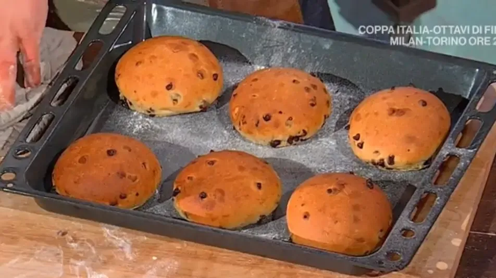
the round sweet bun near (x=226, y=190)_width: 10.5 centimeters
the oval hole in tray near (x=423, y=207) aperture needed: 1.5 centimeters
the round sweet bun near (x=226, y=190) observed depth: 112.6 centimeters
